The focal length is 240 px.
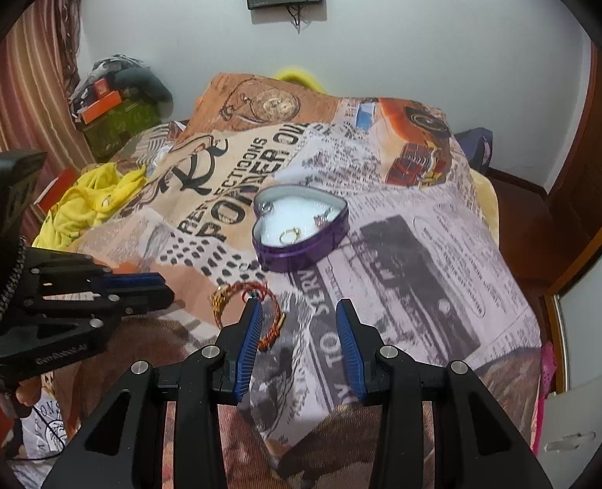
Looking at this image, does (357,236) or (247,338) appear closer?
(247,338)

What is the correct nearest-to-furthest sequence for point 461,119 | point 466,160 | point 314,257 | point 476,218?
point 314,257 < point 476,218 < point 466,160 < point 461,119

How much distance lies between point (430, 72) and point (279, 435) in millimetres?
1527

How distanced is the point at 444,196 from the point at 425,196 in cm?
3.8

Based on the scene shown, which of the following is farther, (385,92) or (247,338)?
(385,92)

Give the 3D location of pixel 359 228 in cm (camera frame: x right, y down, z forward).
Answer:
(6.2, -1.7, 25.1)

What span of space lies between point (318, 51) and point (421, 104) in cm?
78.4

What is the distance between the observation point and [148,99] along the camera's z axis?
119.4cm

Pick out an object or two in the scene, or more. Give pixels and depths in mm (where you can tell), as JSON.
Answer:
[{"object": "small reddish earring", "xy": [321, 220], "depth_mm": 227}, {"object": "purple heart-shaped tin", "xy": [304, 255], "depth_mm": 212}, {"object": "printed blanket", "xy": [421, 243], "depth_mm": 228}, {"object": "gold ring", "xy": [290, 235]}, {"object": "small clear ring", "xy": [266, 208]}, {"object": "red-and-gold bracelet", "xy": [242, 298]}]

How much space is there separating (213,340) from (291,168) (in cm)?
23.3

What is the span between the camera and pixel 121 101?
3.196 feet

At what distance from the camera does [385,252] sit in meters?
0.224

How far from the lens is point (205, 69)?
3.703 ft

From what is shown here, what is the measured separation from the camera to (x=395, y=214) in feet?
0.851

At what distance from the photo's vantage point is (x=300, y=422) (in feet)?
0.411

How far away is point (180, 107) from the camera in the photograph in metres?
1.350

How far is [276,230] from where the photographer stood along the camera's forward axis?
0.233m

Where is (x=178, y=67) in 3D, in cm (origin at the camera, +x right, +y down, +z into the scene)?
(-80.0, -117.0, 110.9)
